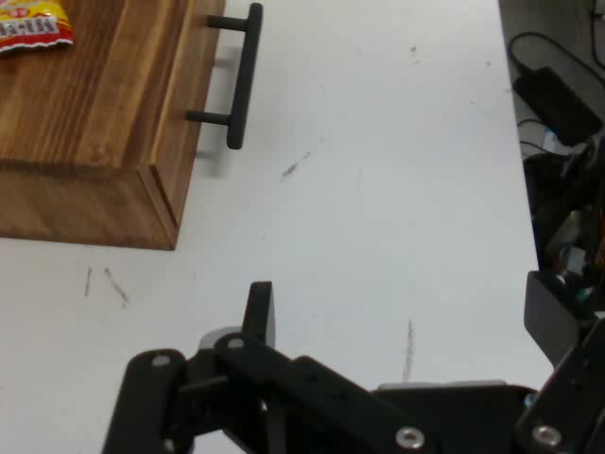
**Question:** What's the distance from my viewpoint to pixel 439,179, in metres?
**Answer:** Roughly 0.569 m.

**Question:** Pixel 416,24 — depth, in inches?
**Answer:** Roughly 26.6 in.

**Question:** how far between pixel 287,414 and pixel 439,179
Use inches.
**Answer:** Roughly 19.0 in.

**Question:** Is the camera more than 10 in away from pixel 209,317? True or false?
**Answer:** True.

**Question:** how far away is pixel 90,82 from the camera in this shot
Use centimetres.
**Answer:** Roughly 45.3 cm.

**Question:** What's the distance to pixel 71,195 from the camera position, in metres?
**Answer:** Roughly 0.452 m.

